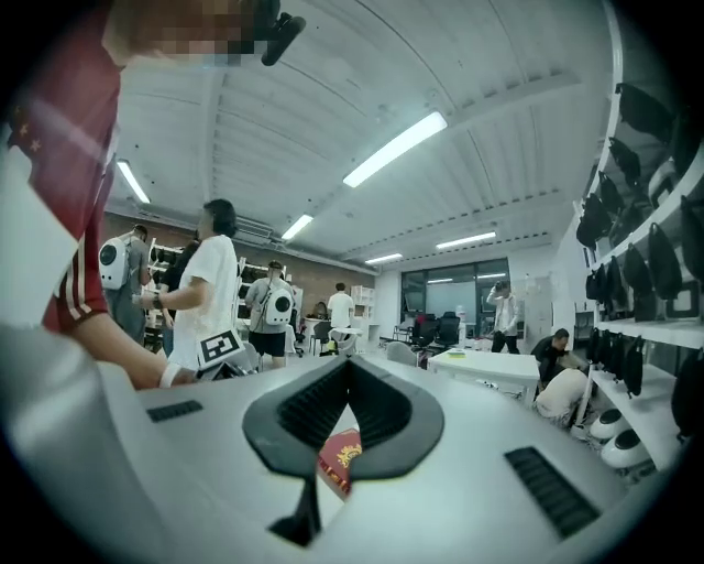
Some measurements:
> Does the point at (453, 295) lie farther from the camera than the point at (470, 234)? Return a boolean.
true
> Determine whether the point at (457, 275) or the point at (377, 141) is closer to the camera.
the point at (377, 141)
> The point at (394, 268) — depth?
534 cm
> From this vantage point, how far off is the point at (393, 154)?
131 cm
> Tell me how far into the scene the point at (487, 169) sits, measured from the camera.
155 cm
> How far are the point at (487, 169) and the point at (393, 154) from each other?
140 cm
